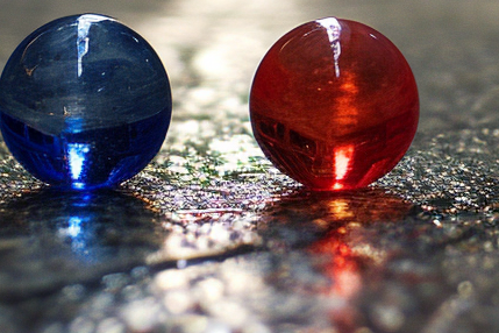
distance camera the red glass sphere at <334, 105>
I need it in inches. Approximately 7 in.
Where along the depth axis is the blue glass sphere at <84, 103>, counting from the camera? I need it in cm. 17 cm from the camera.
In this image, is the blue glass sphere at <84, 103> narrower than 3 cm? yes
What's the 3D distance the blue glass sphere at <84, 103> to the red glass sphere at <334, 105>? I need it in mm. roughly 23 mm
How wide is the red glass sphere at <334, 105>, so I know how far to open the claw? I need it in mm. Something like 16 mm.
